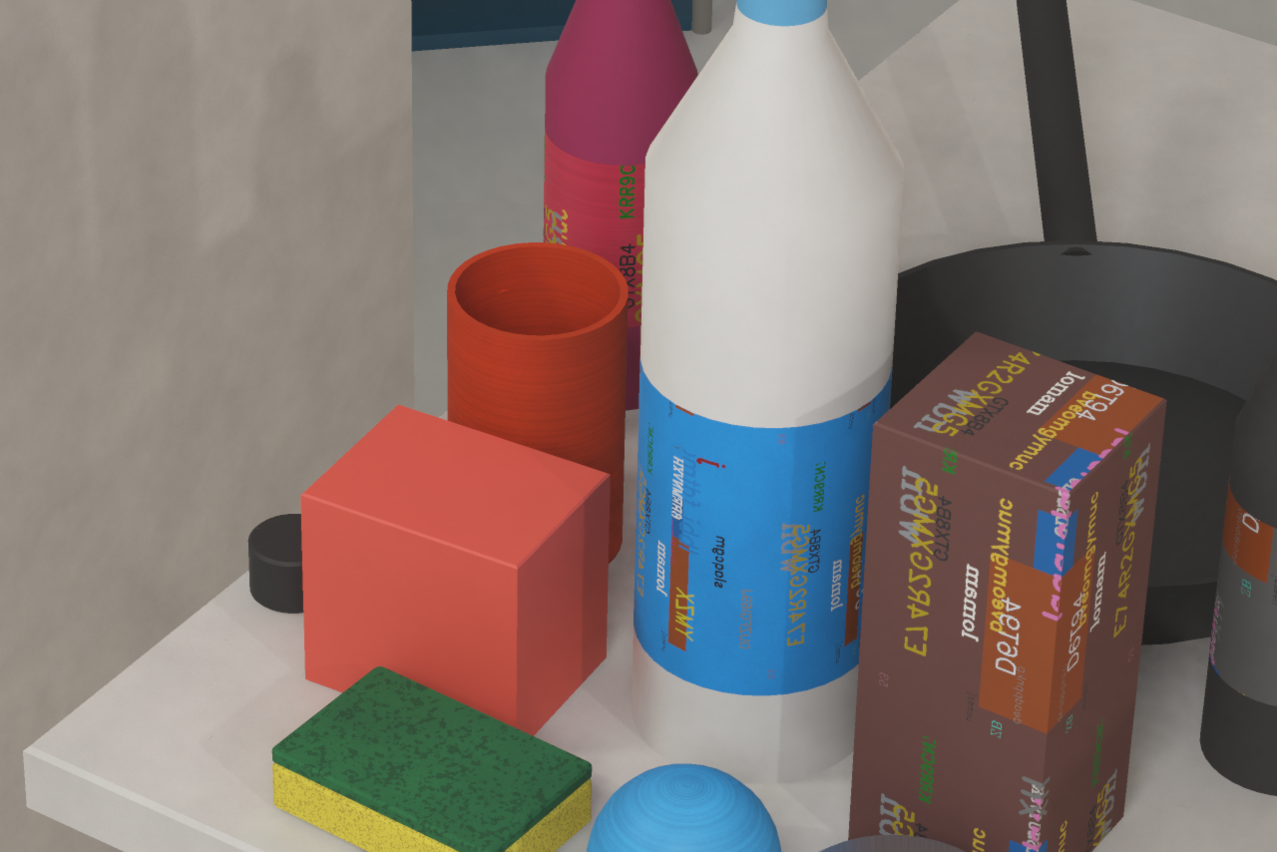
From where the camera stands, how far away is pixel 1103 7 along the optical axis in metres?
2.129

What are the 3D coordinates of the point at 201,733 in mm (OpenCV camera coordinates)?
(-159, 112, 1665)

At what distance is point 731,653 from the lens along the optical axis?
5.301 feet

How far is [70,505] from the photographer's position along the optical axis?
228.7 cm

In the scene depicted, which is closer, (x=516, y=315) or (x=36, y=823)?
(x=516, y=315)

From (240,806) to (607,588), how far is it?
0.528 ft

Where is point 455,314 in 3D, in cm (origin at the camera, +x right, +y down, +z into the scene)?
(-6.8, -4.1, 169.6)

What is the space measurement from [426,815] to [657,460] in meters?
0.147

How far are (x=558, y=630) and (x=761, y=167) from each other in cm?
22.6

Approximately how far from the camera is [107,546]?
232.8cm

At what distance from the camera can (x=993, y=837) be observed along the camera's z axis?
5.177ft

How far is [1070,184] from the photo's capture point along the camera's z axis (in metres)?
1.898

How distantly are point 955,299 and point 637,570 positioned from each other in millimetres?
276

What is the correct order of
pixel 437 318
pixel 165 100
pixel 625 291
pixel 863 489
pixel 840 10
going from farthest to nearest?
pixel 840 10
pixel 437 318
pixel 165 100
pixel 625 291
pixel 863 489

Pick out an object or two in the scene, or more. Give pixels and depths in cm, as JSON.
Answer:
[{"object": "sponge", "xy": [427, 774], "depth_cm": 160.5}]

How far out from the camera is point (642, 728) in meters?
1.665

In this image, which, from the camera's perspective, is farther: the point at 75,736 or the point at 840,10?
the point at 840,10

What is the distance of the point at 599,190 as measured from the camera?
178.7 cm
